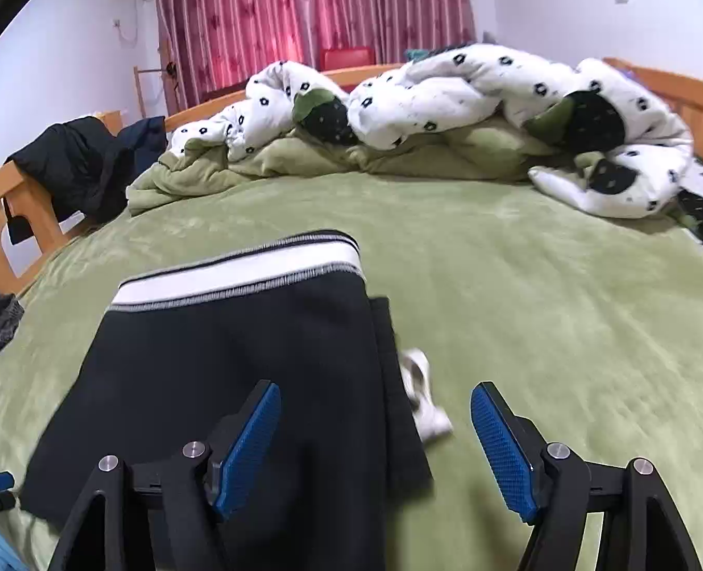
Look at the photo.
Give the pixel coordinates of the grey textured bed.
I don't see any grey textured bed in this image.
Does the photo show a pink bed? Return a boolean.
False
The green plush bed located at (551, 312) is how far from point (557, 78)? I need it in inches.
I get 18.2 in.
